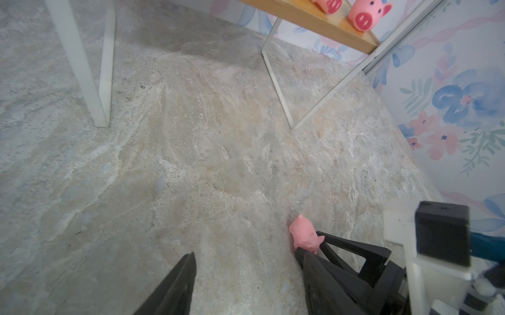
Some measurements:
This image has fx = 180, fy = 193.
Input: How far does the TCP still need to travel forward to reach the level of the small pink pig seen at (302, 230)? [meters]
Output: Roughly 0.097m ahead of the tips.
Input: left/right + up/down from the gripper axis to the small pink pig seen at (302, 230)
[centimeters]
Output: Shift 6.7cm to the right and 8.5cm down.
